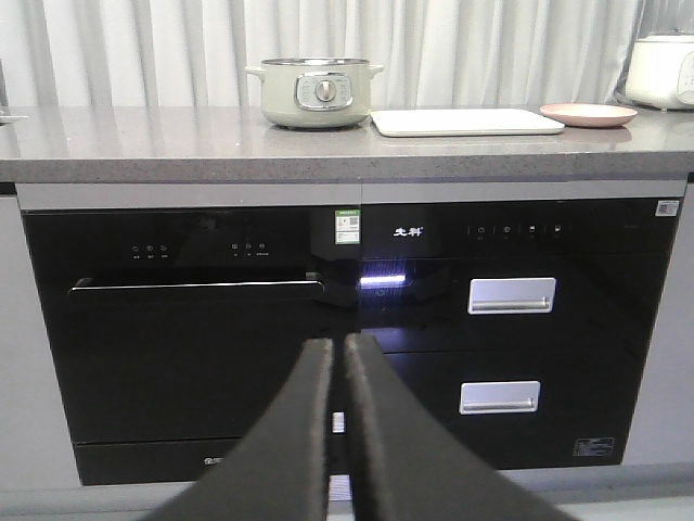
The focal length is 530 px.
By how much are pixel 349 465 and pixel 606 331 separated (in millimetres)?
1113

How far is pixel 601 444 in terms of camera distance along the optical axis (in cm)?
118.2

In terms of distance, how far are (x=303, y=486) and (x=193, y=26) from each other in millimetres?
1540

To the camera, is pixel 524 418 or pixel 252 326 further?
pixel 524 418

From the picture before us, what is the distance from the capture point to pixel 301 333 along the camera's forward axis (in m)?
1.041

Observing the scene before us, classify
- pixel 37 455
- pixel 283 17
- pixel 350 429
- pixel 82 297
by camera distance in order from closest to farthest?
pixel 350 429 < pixel 82 297 < pixel 37 455 < pixel 283 17

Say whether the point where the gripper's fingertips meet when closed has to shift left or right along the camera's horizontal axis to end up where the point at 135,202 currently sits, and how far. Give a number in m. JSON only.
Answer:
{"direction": "left", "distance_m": 0.344}

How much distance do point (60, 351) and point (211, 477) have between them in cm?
109.3

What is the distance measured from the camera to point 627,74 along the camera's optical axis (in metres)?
1.477

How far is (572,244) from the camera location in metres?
1.003

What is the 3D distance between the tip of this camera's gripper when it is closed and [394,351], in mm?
975

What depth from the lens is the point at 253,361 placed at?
41.58 inches

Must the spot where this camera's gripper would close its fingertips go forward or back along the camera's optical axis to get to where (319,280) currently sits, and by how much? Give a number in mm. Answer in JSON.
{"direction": "forward", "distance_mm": 867}

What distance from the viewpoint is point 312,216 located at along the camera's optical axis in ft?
3.143

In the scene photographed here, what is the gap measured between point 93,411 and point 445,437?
1159 millimetres

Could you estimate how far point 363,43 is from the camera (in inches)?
57.45

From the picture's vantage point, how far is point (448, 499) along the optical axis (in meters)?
0.061

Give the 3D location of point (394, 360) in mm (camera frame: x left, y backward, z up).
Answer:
(-120, -1076, -248)

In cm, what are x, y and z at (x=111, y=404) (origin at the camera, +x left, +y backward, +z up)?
(44.2, -107.1, -33.1)

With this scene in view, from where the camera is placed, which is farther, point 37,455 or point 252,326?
point 37,455

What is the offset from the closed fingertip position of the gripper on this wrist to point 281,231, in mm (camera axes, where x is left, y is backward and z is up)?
(95, -845, 39)

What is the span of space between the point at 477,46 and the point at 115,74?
98.5cm

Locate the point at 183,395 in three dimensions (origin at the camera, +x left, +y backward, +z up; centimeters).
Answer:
(29.9, -107.4, -31.6)

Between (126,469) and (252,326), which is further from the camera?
(126,469)

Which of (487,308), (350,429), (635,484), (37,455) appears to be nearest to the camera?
(350,429)

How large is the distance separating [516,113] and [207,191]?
760mm

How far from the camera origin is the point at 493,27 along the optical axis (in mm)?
1433
